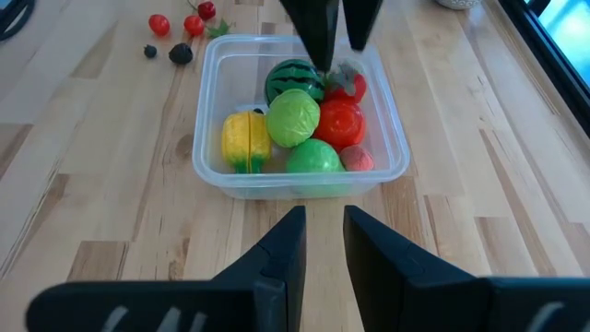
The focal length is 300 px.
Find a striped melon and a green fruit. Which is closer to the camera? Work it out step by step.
Striped melon: at (293, 74), depth ~ 29.7 cm
Green fruit: at (293, 112), depth ~ 25.5 cm
Depths: 25.5 < 29.7
Closer to the camera: green fruit
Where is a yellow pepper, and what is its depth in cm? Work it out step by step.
Pixel: (246, 138)
Edge pixels: (222, 142), (270, 142)
Apparent size = 270 - 222 = 48 px
Actual size ~ 4.3 cm
Distance = focal length * actual size / apparent size = 300 * 4.3 / 48 = 26.9 cm
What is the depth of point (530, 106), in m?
0.40
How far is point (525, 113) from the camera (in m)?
0.39
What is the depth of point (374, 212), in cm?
29.1
